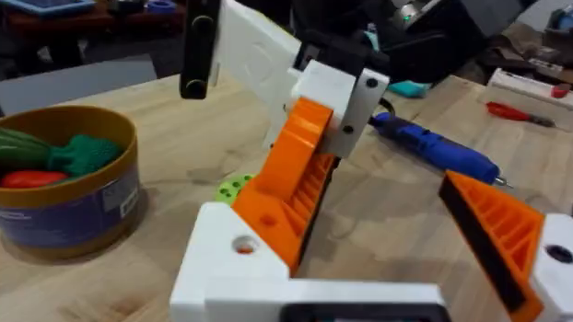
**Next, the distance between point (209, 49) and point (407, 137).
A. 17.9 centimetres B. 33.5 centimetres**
B.

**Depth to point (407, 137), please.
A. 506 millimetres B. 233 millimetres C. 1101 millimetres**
A.

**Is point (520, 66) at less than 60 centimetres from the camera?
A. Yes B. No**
B.

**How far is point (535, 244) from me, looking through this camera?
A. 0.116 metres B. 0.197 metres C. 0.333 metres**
A.

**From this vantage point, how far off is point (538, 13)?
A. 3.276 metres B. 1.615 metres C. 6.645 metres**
B.

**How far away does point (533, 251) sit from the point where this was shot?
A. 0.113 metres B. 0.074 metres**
A.

